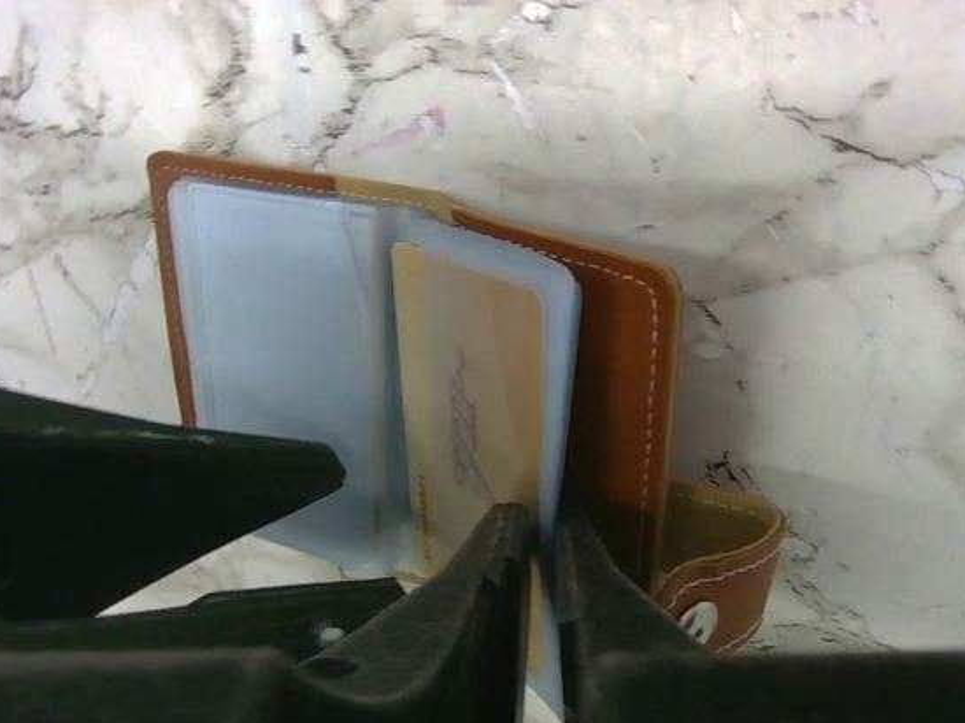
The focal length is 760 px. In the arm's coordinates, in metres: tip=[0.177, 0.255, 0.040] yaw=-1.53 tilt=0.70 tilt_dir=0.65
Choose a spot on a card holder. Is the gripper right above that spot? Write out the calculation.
Card holder: pixel (692, 534)
Where the gripper would land: (601, 473)
Gap right in the picture ~ 0.027 m
Gap up in the picture ~ -0.003 m
Picture right, in the arm's axes = (cos(yaw), sin(yaw)) = (cos(-1.53), sin(-1.53)) = (0.041, -0.999)
Picture up, in the arm's axes = (-sin(yaw), cos(yaw)) = (0.999, 0.041)
Move = gap right * picture right + gap up * picture up = 0.027 * (0.041, -0.999) + (-0.003) * (0.999, 0.041) = (-0.002, -0.027) m
Goal = tip + move = (0.177, 0.255) + (-0.002, -0.027) = (0.175, 0.228) m
Distance to move = sqrt((-0.002)**2 + (-0.027)**2) = 0.027 m
Lined up (within 0.02 m)? 0.027 >= 0.02, so no
